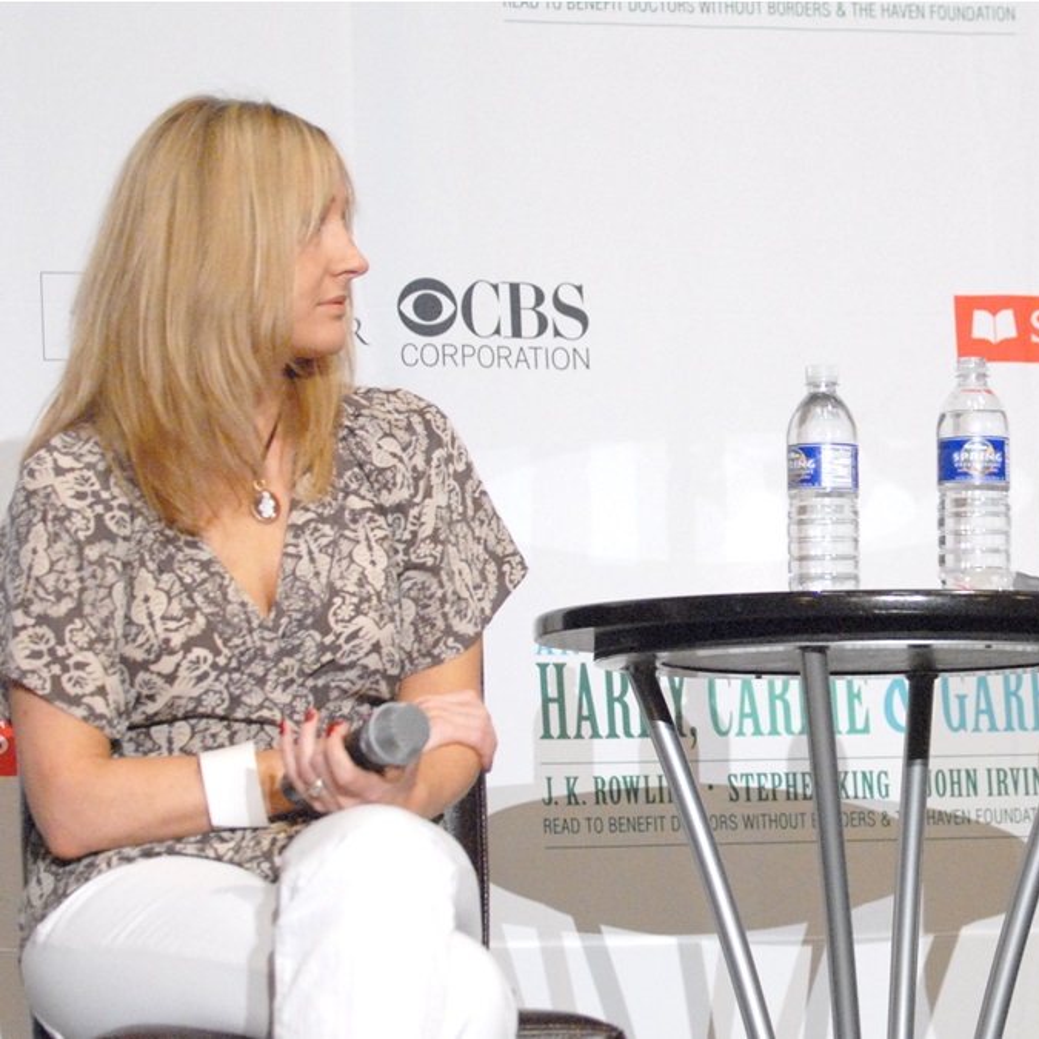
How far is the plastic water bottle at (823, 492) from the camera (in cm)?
528.1
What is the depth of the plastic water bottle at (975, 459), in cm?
520.7
